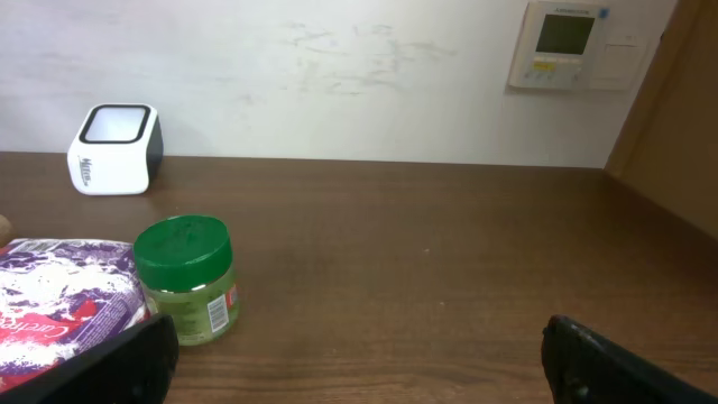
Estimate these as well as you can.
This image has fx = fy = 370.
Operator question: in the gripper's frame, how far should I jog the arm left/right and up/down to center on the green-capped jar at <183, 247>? 125 mm left, 68 mm down
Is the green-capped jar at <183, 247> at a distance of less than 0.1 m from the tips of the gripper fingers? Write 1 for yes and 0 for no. 0
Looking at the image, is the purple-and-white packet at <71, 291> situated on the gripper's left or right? left
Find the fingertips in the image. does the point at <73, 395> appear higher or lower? lower
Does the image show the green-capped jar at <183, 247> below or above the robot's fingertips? above
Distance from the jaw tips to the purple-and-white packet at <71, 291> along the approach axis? 123 mm
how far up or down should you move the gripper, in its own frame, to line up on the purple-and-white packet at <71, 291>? 86 mm down
